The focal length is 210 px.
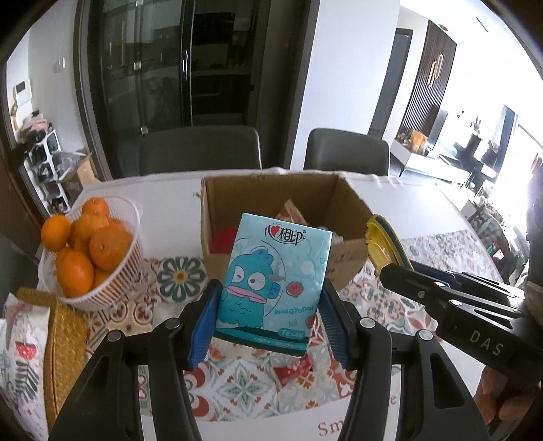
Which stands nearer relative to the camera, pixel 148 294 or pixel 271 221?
pixel 271 221

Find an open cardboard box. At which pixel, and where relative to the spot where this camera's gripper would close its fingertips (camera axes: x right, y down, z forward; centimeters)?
[338,200], offset (12.4, -8.9, 22.4)

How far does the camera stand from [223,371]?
24.8 centimetres

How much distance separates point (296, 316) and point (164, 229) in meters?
0.395

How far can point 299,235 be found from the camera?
0.355 feet

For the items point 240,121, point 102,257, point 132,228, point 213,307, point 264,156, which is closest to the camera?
point 213,307

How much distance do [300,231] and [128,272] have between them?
31.7 cm

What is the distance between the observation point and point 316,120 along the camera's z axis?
1288 mm

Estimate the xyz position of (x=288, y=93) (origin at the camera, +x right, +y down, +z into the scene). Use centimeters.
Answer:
(13.9, -96.2, 123.1)

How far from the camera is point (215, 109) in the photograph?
2680mm

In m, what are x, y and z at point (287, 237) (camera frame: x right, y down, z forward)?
(0.009, 0.004, 0.107)

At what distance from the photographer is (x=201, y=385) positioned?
0.228 metres

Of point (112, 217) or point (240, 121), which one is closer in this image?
point (112, 217)

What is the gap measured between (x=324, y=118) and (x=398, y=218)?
41.97 inches

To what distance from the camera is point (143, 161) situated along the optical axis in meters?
0.515

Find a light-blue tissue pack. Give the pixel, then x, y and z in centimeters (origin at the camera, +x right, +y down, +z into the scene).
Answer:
[273, 283], at (0.2, 2.6, 10.2)

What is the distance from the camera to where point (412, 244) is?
462 millimetres

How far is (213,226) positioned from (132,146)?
4.731ft

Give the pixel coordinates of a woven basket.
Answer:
(65,339)

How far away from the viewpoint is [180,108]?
44.86 inches
